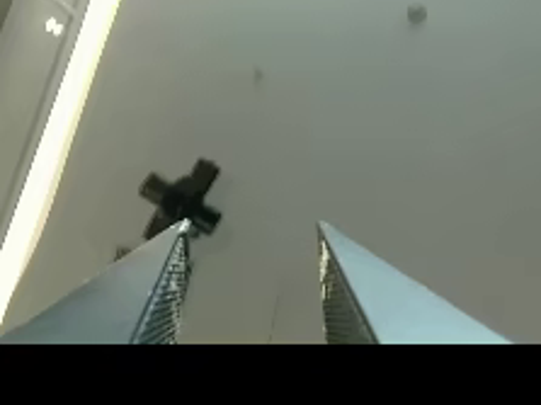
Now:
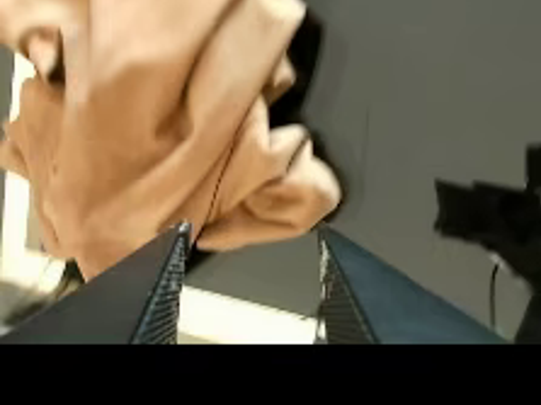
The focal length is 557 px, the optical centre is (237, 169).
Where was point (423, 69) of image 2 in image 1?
[453, 185]
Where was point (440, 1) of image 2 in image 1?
[467, 138]
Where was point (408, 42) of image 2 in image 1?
[442, 165]
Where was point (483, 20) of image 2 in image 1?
[500, 155]
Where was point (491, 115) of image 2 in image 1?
[507, 224]
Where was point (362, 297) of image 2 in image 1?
on the gripper
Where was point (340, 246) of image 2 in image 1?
on the gripper
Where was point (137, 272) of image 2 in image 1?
on the gripper
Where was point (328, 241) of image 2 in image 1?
on the gripper
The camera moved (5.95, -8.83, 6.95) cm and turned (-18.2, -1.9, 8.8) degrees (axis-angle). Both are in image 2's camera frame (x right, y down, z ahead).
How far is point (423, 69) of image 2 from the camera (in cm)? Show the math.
Match in image 1: (453, 185)
Lens distortion: small
Corrected for the turn = (453, 185) rotated by (18.2, 1.9, -8.8) degrees = (472, -35)
Disparity in y = -35 - 69 = -104 px
Pixels from centre = -35 - 169 = -204 px
Depth = (focal length · move down - pixels from centre · move ahead) / disparity = (557 · (-8.83) - (-204) · 6.95) / (-104) = (-4918.31 - (-1417.8)) / (-104) = -3500.51 / (-104) = 33.7 cm
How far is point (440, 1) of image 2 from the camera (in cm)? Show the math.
Match in image 1: (467, 138)
Lens distortion: small
Corrected for the turn = (467, 138) rotated by (18.2, 1.9, -8.8) degrees = (487, -92)
Disparity in y = -92 - 1 = -93 px
Pixels from centre = -92 - 169 = -261 px
Depth = (focal length · move down - pixels from centre · move ahead) / disparity = (557 · (-8.83) - (-261) · 6.95) / (-93) = (-4918.31 - (-1813.95)) / (-93) = -3104.36 / (-93) = 33.4 cm
